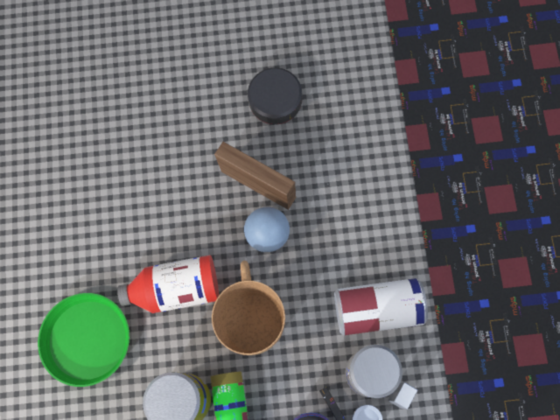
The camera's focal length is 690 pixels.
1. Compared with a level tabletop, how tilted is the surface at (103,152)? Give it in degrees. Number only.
0
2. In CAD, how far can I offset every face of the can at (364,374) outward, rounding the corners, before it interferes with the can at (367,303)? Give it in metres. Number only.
0.02
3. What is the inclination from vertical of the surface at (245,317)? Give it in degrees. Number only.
90
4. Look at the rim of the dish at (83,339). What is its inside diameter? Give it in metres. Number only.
0.13
